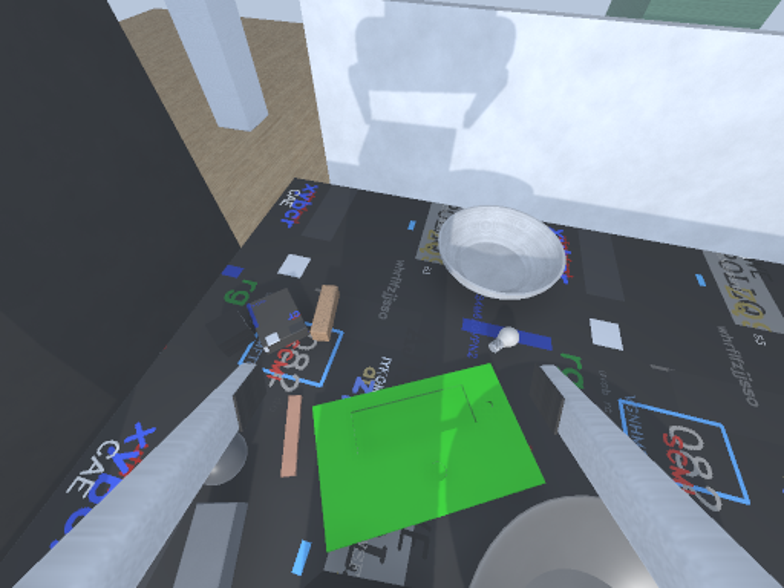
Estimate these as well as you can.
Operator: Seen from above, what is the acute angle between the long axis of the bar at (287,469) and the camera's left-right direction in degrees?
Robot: 85°
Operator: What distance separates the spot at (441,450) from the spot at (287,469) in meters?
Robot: 0.14 m
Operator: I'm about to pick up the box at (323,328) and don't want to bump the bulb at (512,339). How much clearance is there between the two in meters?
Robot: 0.18 m
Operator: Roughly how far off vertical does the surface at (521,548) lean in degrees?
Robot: 43°
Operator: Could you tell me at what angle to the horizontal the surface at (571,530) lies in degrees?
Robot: 48°
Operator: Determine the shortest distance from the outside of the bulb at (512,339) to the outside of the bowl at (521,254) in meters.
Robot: 0.03 m
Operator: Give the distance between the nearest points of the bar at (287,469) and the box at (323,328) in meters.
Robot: 0.06 m
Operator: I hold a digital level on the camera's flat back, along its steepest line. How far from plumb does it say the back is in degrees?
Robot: 54°
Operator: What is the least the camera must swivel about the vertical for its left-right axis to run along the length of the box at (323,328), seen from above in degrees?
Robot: 85°
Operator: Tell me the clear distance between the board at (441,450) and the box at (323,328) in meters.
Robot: 0.07 m
